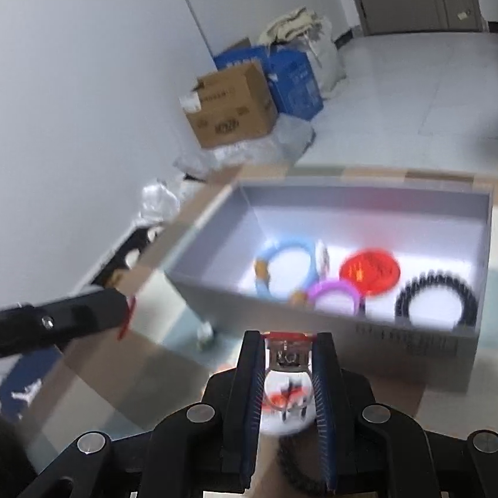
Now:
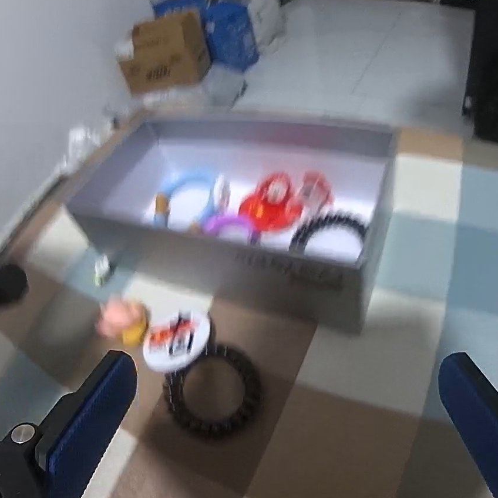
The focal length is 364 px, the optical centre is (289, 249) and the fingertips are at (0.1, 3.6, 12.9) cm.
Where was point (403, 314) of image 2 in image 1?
out of view
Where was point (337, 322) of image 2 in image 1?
[444, 384]
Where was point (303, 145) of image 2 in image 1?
[399, 209]
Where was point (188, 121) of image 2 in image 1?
[281, 187]
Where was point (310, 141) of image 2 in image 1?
[407, 205]
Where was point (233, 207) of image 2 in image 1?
[333, 272]
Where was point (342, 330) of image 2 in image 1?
[449, 390]
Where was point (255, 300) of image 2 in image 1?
[365, 367]
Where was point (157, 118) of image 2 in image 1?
[247, 183]
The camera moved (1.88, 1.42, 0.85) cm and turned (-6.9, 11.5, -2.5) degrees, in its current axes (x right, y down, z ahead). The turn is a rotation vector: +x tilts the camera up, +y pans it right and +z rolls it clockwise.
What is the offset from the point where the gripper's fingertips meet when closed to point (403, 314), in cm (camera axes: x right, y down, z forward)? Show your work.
Match in image 1: out of view, so can't triangulate
Estimated depth ≈ 18.4 cm
Right of the camera ≈ 6.0 cm
Down from the camera ≈ 3.4 cm
Offset = (right, down, depth) - fingertips = (6.0, 3.4, 18.4) - (0.1, 3.6, 12.9) = (5.9, -0.2, 5.5) cm
Between the fingers? no
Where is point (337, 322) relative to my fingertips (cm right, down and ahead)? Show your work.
Match in image 1: (444, 384)
Lens distortion: too large to triangulate
Estimated depth ≈ 17.4 cm
Right of the camera = (x - centre x) · depth / focal length = (337 - 289) · 17.4 / 364 = 2.3 cm
Down from the camera = (y - centre y) · depth / focal length = (322 - 249) · 17.4 / 364 = 3.5 cm
Offset = (right, down, depth) - fingertips = (2.3, 3.5, 17.4) - (0.1, 3.6, 12.9) = (2.2, -0.1, 4.5) cm
Between the fingers? no
